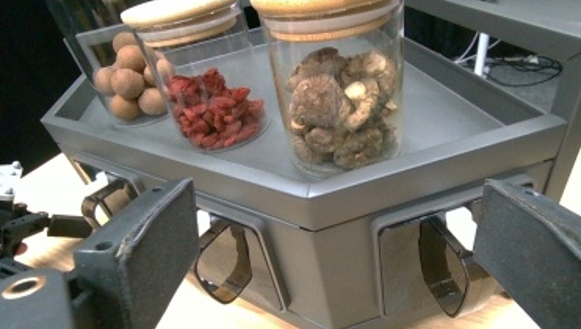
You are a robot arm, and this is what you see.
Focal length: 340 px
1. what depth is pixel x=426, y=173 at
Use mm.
147 millimeters.
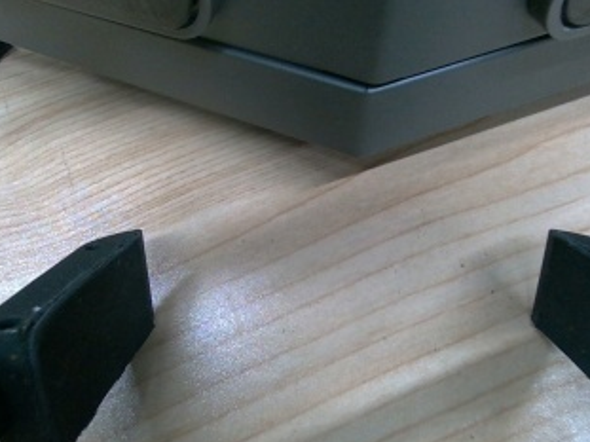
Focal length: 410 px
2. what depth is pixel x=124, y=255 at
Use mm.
86 millimeters.
